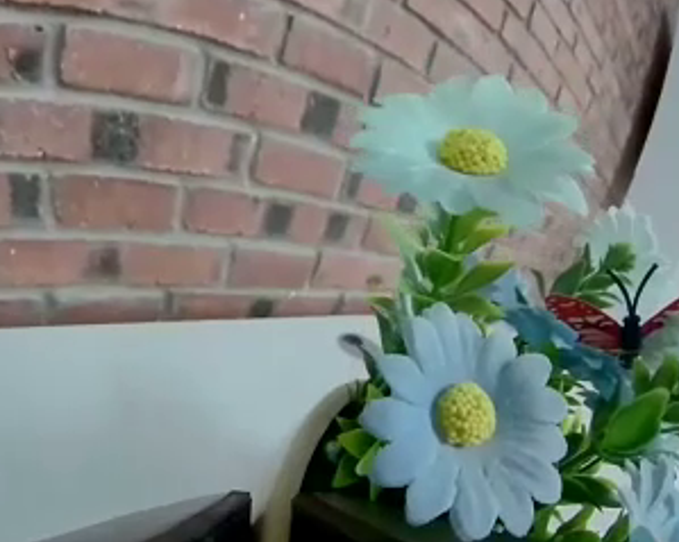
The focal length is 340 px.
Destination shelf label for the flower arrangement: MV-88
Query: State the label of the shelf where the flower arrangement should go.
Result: MV-88
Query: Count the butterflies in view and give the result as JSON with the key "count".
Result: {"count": 1}
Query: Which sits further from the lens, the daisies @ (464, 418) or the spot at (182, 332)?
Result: the spot at (182, 332)
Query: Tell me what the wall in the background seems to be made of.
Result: Red bricks and mortar
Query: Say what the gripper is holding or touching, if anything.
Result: The gripper doesn't appear to be holding anything.
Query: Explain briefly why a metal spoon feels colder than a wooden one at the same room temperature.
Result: Metal conducts heat away from your hand faster than wood does.
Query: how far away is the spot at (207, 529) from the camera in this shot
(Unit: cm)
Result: 6.5 cm
